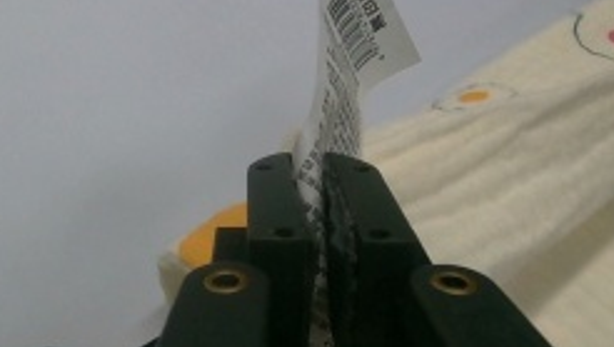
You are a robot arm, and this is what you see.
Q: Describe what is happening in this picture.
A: A dark gripper has its two jaws around a thin printed white tag. Behind it, a cream fabric item with some orange-yellow details lies on a plain pale surface.
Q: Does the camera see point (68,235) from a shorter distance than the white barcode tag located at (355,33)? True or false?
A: false
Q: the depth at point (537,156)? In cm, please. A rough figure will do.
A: The camera is 21 cm from point (537,156).
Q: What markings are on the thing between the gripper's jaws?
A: It has a black printed barcode and lines of small dark text.
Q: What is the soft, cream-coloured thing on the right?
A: It is a piece of fabric, perhaps a garment or a cloth.
